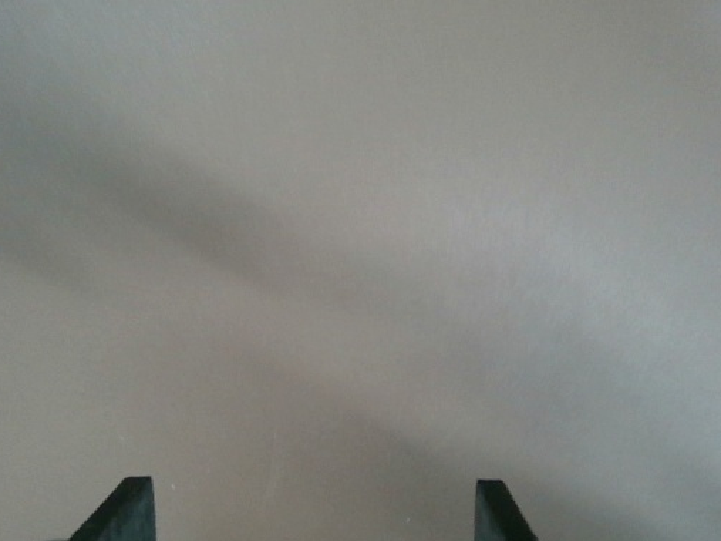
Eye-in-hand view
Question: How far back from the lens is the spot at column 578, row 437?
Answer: 33.8 centimeters

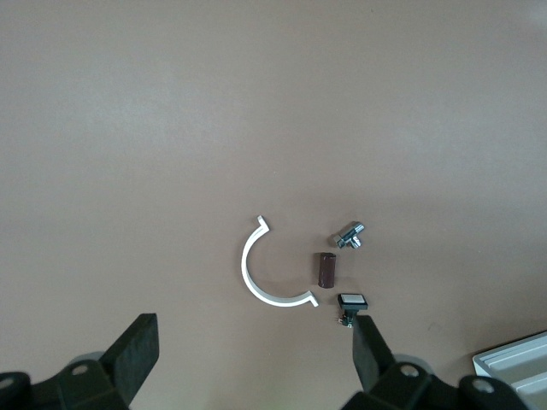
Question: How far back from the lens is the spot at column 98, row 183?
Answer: 58.4 centimeters

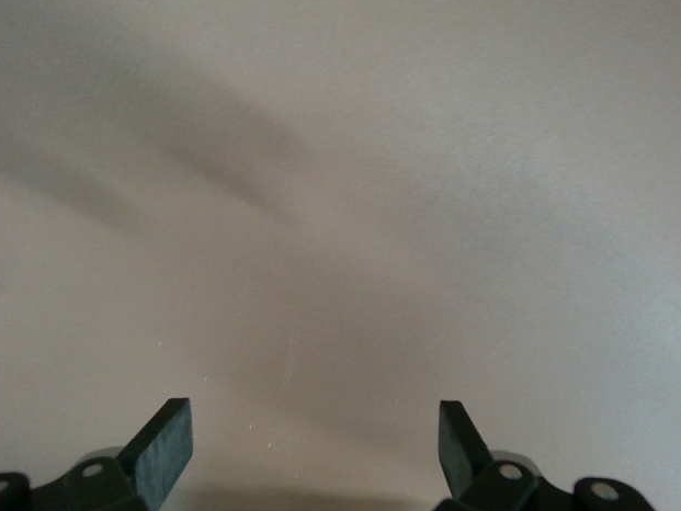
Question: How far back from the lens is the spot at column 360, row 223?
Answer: 26.0 centimeters

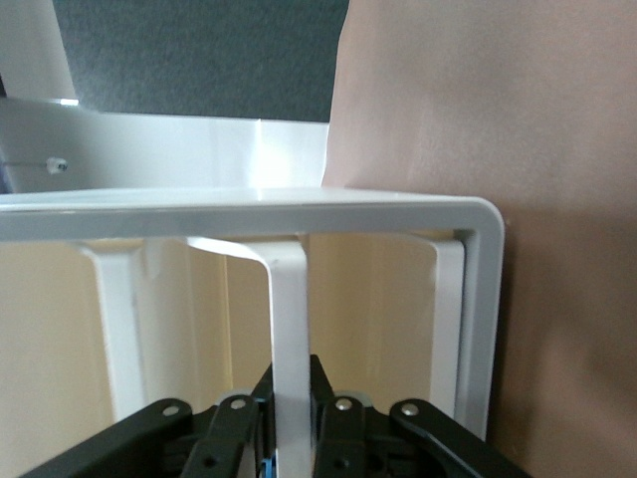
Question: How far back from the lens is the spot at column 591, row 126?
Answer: 12.6 centimeters

